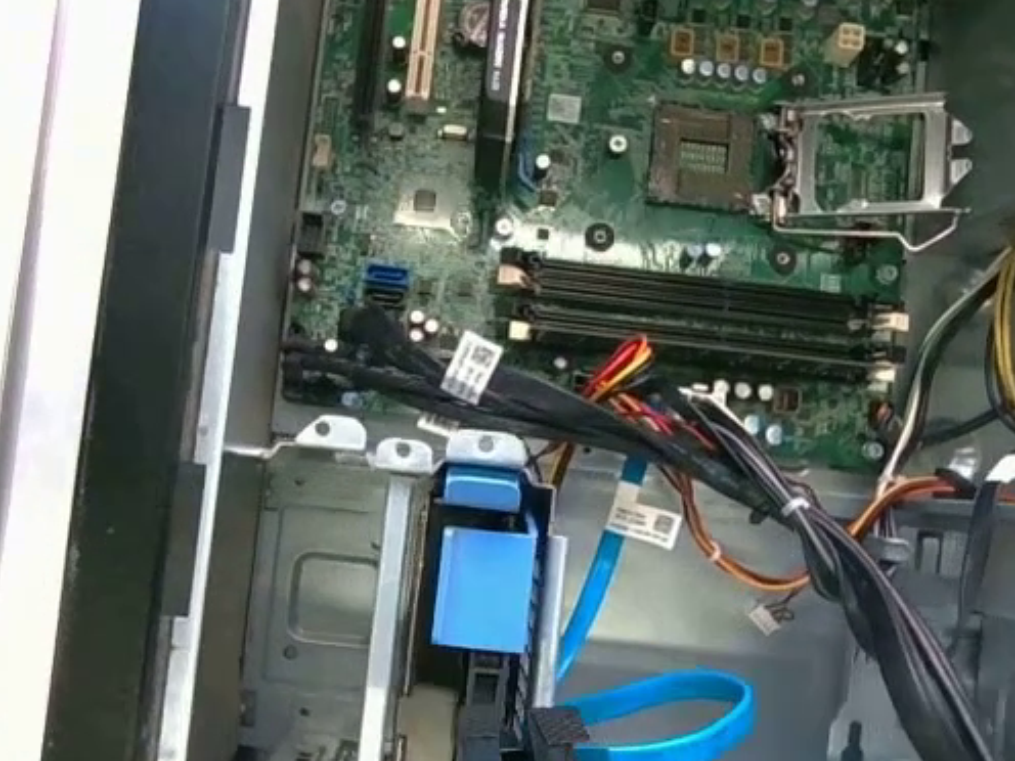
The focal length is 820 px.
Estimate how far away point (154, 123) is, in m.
0.166
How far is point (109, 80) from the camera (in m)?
0.345
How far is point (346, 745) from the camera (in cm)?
32.1
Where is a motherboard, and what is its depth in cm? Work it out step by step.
Position in the image: (690, 136)
Edge pixels: (313, 126), (912, 206)
Span in the image = √((912 − 313)² + (206 − 126)²) = 604 px
Real span ≈ 23.6 cm
Distance from the camera = focal length × real span / span in the image = 820 × 23.6 / 604 = 32.0 cm
